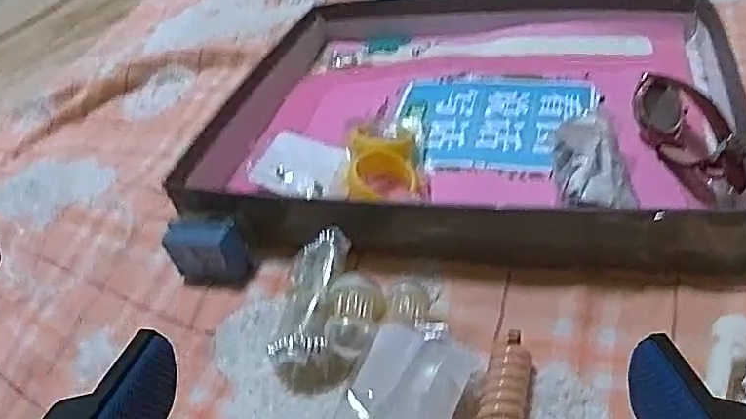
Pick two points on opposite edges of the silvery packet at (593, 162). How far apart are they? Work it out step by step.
True size ≈ 3.5 cm
Edge pixels: (552, 176), (622, 154)
Size in the image = √((622 - 552)² + (176 - 154)²) = 73 px
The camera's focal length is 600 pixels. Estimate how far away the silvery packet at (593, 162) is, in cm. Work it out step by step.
Distance = focal length × true size / size in the image = 600 × 3.5 / 73 = 28.8 cm
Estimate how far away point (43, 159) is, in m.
0.466
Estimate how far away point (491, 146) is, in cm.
33.5
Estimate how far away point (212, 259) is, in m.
0.293
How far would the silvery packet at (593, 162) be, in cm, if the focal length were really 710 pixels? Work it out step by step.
Distance = focal length × true size / size in the image = 710 × 3.5 / 73 = 34.0 cm
